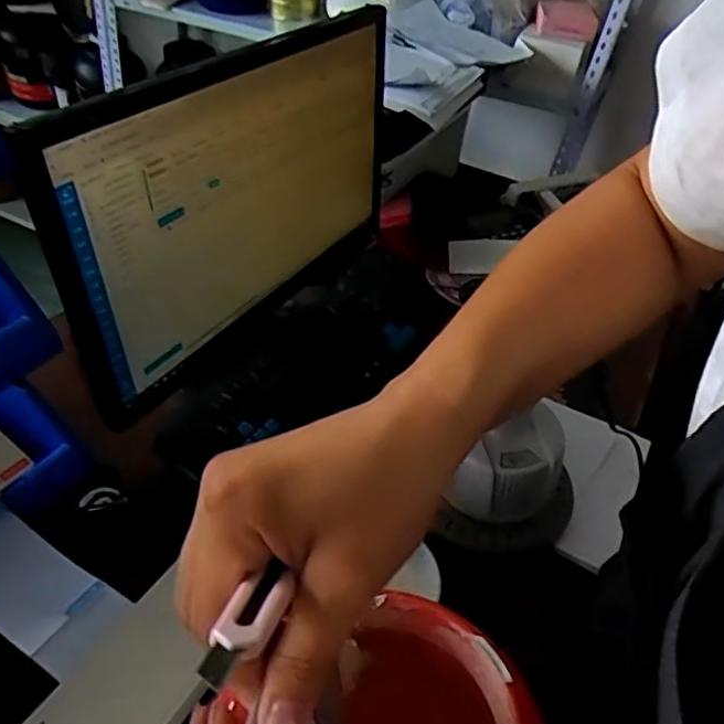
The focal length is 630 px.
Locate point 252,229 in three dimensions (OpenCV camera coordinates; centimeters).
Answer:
(-12.8, -15.5, 73.0)

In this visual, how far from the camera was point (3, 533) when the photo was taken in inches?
23.63

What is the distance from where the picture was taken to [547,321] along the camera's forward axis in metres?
0.287

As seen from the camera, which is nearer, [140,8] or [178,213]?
[178,213]

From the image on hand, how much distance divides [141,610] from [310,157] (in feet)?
1.824

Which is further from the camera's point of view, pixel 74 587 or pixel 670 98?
pixel 74 587

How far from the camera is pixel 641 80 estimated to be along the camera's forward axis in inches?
62.18

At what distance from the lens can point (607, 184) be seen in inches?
13.71

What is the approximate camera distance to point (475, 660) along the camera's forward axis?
1.082 feet

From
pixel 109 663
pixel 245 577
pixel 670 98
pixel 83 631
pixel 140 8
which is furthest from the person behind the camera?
pixel 140 8

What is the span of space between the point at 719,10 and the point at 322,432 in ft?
0.875

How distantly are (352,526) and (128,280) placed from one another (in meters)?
0.473

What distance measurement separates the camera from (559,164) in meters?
1.410

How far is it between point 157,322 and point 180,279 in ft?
0.168

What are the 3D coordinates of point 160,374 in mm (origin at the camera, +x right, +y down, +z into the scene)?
(-217, 14, 675)

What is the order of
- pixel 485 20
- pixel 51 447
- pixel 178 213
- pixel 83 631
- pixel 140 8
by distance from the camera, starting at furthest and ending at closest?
pixel 140 8 > pixel 485 20 > pixel 51 447 > pixel 178 213 > pixel 83 631

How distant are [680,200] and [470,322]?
0.123 m

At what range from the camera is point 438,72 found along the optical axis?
106.9 centimetres

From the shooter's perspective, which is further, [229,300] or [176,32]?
[176,32]

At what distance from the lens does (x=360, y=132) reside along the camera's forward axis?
861 mm

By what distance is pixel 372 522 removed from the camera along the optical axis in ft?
0.676

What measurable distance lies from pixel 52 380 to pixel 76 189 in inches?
9.19

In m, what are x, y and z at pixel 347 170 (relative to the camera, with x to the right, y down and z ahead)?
(-0.021, -0.266, 0.869)
